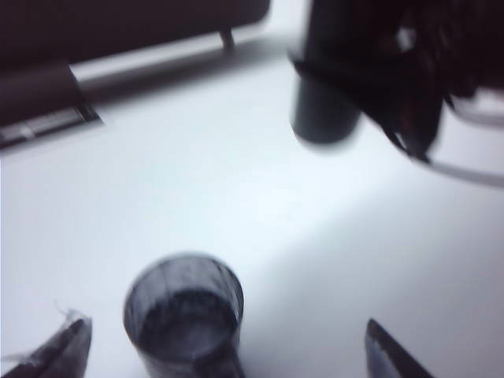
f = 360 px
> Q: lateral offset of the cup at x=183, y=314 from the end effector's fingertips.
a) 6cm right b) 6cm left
b
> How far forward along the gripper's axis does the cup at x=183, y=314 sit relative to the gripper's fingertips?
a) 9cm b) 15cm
b
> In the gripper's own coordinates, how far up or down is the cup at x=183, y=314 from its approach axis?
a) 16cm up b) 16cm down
b
